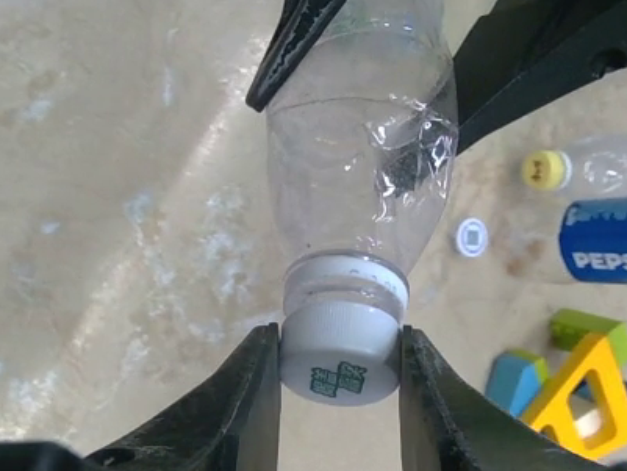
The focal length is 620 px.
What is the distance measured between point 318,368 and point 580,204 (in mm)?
354

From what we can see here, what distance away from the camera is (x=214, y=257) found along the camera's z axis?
14.52 inches

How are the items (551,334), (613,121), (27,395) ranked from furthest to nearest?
(613,121), (551,334), (27,395)

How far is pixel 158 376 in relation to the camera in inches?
13.91

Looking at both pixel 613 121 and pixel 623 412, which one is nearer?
pixel 623 412

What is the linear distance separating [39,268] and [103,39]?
126 mm

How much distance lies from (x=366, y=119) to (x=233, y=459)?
10.7cm

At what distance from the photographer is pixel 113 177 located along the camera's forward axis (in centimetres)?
34.3

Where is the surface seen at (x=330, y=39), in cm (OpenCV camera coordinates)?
(0.5, -5.4, 17.4)

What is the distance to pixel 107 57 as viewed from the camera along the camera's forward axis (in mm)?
342

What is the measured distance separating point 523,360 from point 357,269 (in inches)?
13.77

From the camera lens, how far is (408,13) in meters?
0.182

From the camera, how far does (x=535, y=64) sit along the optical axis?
0.157 m

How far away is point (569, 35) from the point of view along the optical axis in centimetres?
14.8

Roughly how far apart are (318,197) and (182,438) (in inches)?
3.27

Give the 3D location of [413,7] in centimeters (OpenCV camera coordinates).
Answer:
(3.0, -6.8, 18.4)

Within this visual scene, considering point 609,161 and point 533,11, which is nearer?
point 533,11

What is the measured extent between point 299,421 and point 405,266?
0.080m

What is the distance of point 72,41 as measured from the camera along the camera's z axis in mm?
334

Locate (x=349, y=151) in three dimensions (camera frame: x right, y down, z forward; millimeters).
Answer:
(9, -21, 158)

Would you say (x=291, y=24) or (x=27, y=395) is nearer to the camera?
(x=291, y=24)

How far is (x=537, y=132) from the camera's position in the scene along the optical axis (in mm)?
494

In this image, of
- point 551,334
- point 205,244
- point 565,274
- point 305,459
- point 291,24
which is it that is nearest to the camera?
point 305,459
